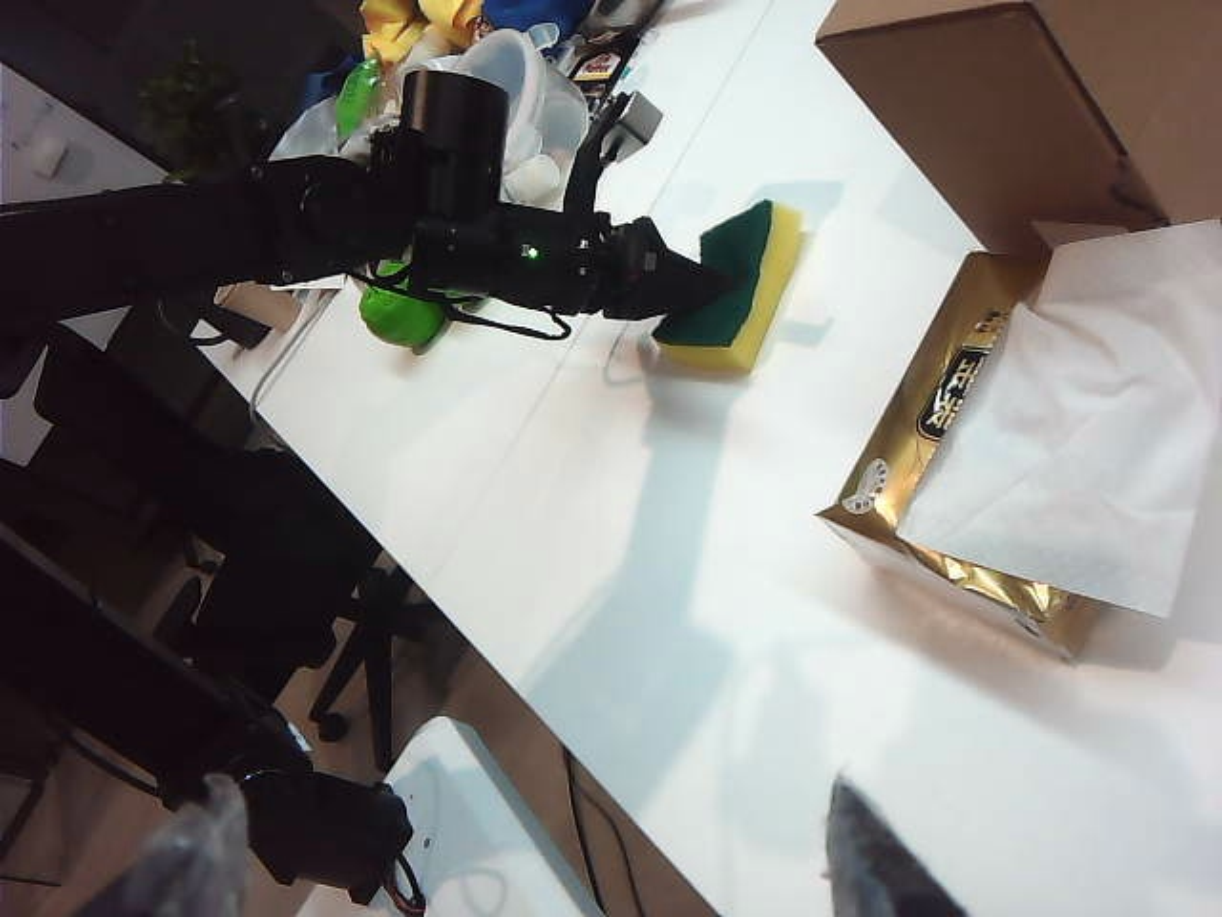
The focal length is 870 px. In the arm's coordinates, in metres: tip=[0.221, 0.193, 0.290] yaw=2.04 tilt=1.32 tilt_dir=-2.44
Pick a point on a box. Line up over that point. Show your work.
Box: at (1041, 109)
Spot straight below the gripper: below the picture
Gap right in the picture ≈ 0.070 m
Gap up in the picture ≈ 0.228 m
Picture right, in the arm's axes = (cos(yaw), sin(yaw)) = (cos(2.04), sin(2.04)) = (-0.452, 0.892)
Picture up, in the arm's axes = (-sin(yaw), cos(yaw)) = (-0.892, -0.452)
Move = gap right · picture right + gap up · picture up = 0.070 · (-0.452, 0.892) + 0.228 · (-0.892, -0.452) = (-0.235, -0.041) m
Target = tip + move = (0.221, 0.193) + (-0.235, -0.041) = (-0.014, 0.152) m
Distance to move = √((-0.235)² + (-0.041)²) = 0.239 m
Lined up before moving (within 0.02 m)? 0.239 ≥ 0.02, so no
